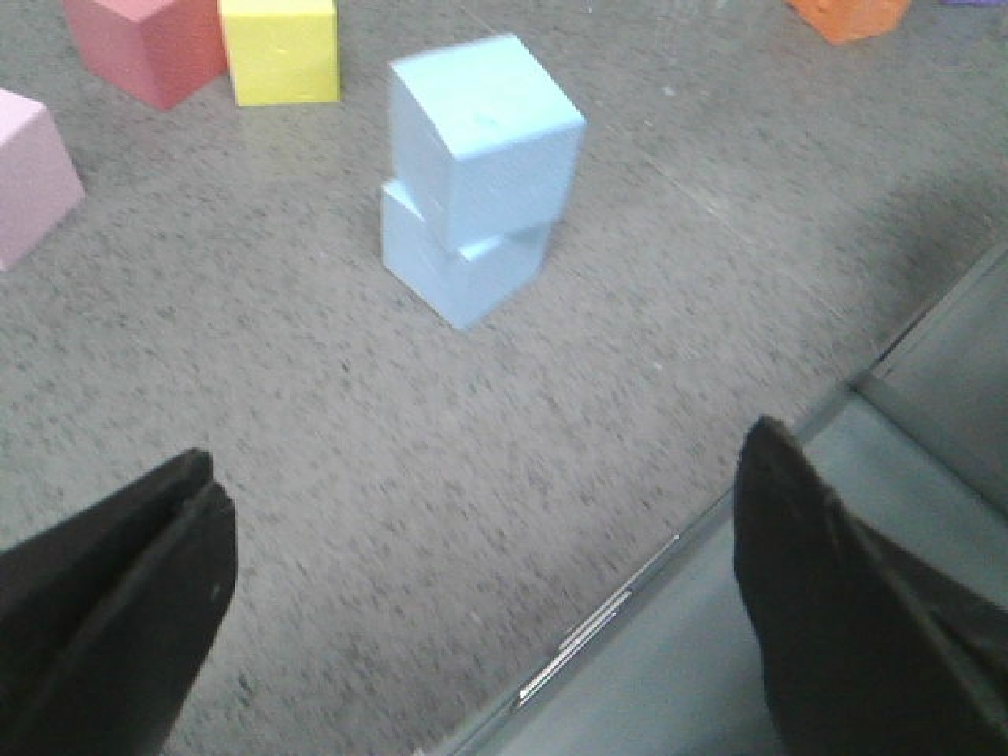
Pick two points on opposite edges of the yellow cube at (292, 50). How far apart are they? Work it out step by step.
Physical span ~ 6.0 cm
Edges: (227, 53), (337, 48)
Span in the image = sqrt((337 - 227)**2 + (53 - 48)**2) = 110 px
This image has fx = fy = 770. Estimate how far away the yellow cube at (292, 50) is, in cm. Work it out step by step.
Distance = focal length * physical span / span in the image = 770 * 6.0 / 110 = 42.0 cm
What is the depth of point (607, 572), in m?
0.33
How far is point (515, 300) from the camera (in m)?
0.41
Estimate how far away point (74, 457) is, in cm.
33.1
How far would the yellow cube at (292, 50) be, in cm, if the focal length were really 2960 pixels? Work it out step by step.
Distance = focal length * physical span / span in the image = 2960 * 6.0 / 110 = 161.5 cm
